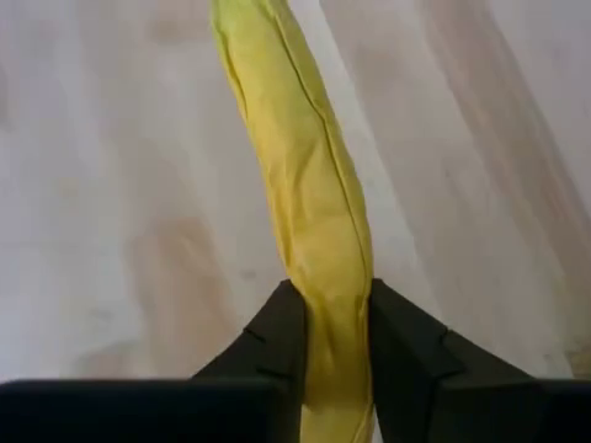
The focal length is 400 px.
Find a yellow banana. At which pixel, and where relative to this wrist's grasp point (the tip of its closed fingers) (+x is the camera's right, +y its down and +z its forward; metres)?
(302, 185), offset (-0.009, -0.029, -0.010)

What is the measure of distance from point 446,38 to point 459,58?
0.040ft

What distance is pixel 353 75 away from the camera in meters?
0.198

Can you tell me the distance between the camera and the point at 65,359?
191 millimetres

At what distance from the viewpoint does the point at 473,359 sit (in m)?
0.063

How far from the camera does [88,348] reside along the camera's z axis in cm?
19.1

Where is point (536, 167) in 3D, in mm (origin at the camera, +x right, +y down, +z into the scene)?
(112, -25, 183)

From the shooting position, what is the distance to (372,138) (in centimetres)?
19.2

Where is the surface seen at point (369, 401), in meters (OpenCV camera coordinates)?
(0.017, 0.041, 0.090)

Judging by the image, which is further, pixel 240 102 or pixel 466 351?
pixel 240 102

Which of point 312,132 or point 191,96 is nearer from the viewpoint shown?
point 312,132

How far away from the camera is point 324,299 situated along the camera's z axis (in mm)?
94

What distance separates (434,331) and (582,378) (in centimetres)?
14.8

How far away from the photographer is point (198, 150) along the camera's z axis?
20.0 centimetres

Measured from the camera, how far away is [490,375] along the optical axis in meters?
0.059

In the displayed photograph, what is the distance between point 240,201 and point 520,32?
160 millimetres

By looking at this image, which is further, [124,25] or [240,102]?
[124,25]

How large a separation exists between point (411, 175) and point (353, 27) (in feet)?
0.267
